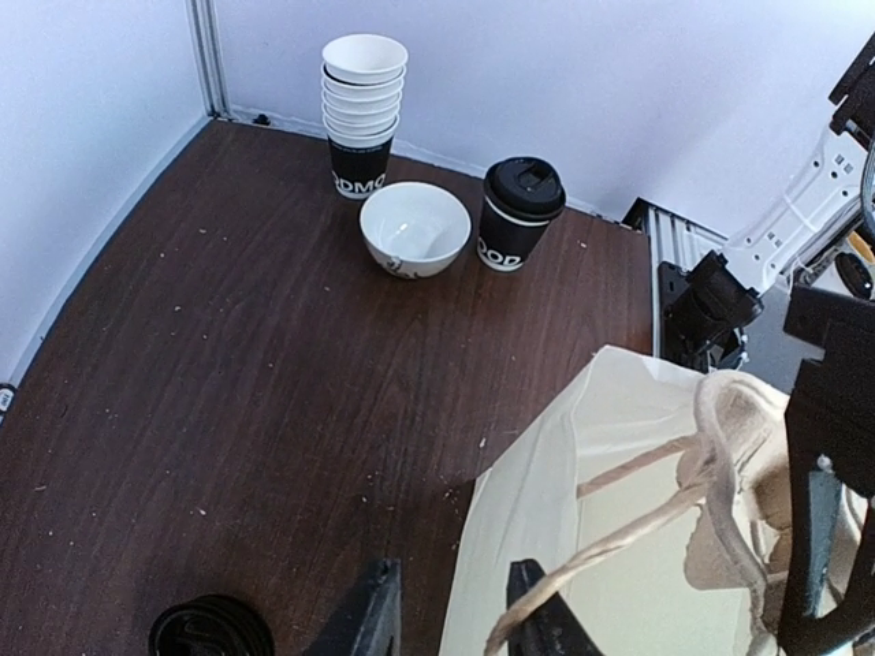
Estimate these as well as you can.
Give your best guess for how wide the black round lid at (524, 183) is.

roughly 0.084 m

